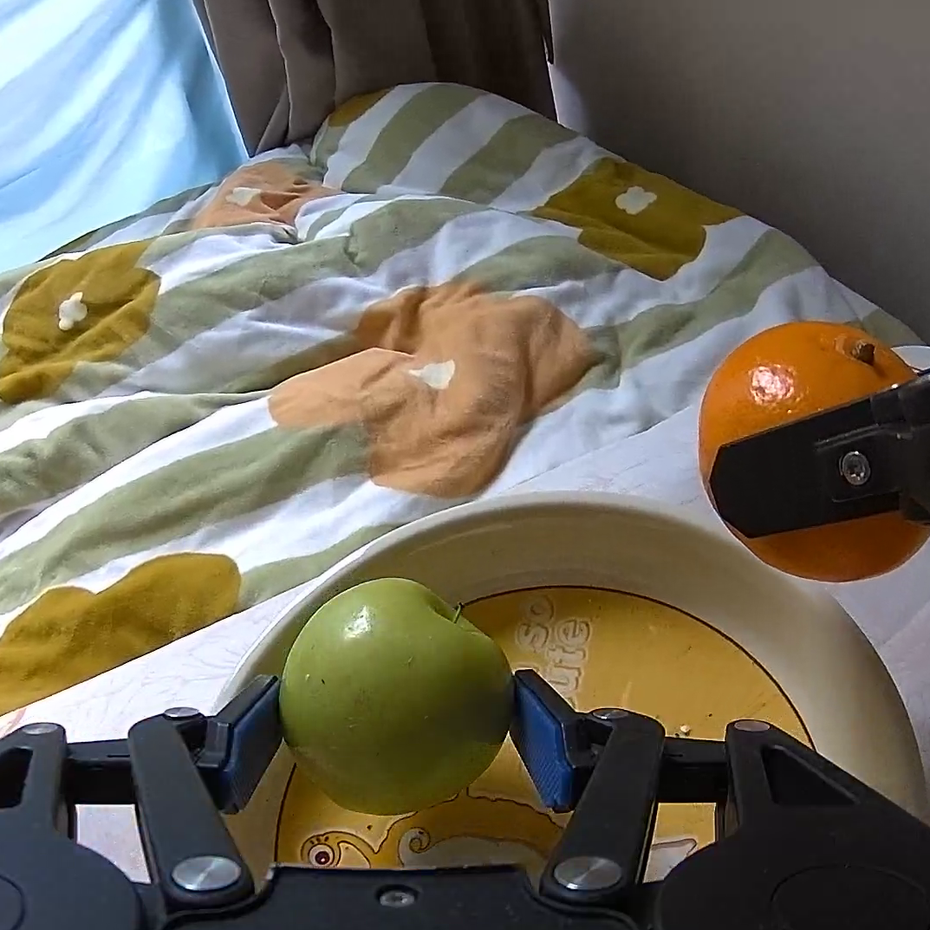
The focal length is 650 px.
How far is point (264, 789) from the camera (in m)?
0.177
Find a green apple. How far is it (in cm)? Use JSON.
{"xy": [395, 699], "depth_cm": 12.3}
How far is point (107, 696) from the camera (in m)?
0.241
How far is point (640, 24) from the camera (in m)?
0.751
